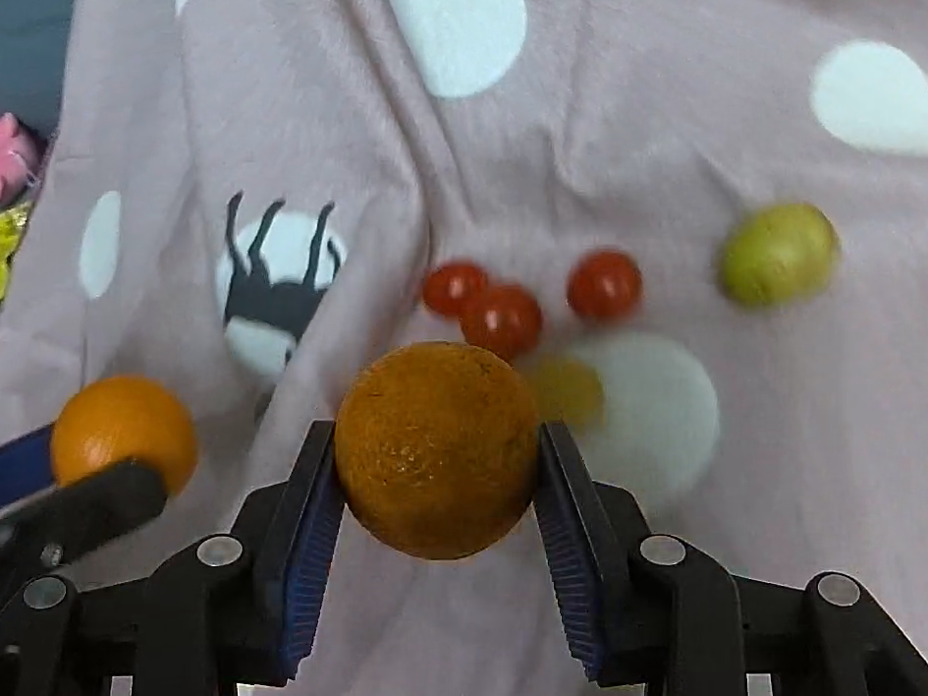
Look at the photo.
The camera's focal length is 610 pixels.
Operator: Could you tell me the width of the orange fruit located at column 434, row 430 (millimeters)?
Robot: 36 mm.
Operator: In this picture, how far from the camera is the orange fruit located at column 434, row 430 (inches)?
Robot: 3.8 in.
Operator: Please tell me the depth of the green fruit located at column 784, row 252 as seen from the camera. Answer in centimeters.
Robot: 18.4 cm.
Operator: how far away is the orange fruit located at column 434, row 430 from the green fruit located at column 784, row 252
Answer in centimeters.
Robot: 15.2 cm.
